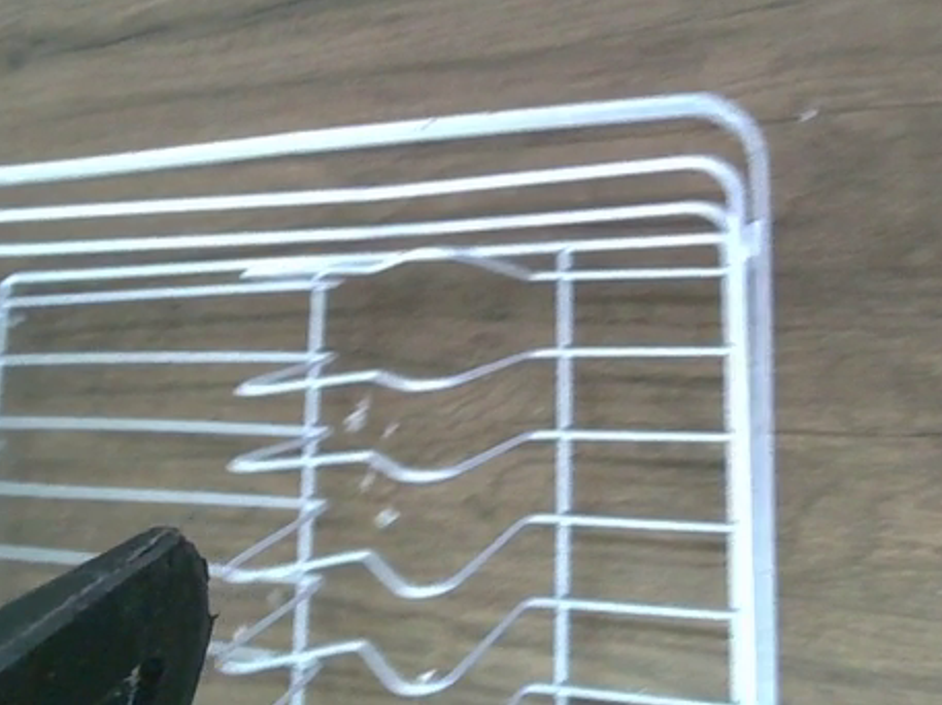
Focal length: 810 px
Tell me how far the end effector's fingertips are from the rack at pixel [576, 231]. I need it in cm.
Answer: 24.7 cm.
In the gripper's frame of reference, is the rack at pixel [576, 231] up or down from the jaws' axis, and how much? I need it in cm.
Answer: Down: 4.9 cm.
